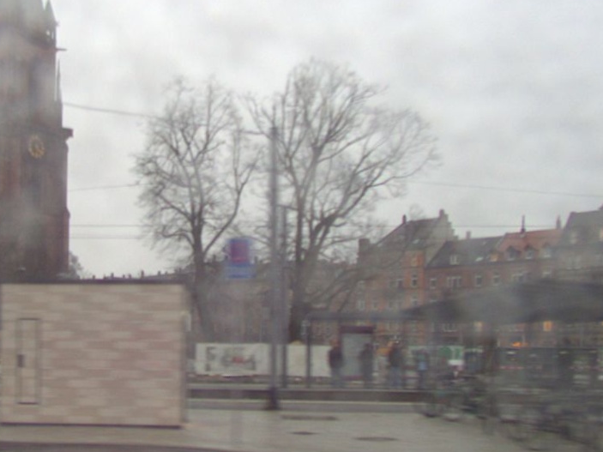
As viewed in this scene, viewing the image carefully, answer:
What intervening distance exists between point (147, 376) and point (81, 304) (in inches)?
75.3

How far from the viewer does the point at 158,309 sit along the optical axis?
16531 millimetres

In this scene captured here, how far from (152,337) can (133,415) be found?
154cm

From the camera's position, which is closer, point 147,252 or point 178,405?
point 178,405

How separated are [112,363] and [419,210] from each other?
45.8 meters

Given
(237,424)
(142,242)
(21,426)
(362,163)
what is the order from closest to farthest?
(21,426) → (237,424) → (142,242) → (362,163)

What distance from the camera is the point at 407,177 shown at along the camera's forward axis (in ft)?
192

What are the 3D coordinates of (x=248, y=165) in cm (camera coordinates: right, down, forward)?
(-406, -438, 6523)

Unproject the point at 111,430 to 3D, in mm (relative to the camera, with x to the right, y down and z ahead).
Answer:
(-3639, 3850, 16074)

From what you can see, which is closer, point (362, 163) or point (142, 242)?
point (142, 242)

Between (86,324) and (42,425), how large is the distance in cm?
214

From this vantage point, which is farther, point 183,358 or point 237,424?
point 237,424

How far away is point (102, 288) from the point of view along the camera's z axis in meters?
16.5

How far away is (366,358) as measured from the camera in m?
32.9

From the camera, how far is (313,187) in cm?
6463

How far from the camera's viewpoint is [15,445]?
1291 cm

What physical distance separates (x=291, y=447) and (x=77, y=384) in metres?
4.67

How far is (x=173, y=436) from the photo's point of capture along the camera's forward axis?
16.1m

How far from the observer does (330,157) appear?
218ft

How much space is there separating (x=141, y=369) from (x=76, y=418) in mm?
1613

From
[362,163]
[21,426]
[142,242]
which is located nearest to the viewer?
[21,426]

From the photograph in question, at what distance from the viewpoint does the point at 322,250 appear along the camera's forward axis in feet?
194

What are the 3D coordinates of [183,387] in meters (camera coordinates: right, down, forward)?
(-2.28, 3.02, 16.36)
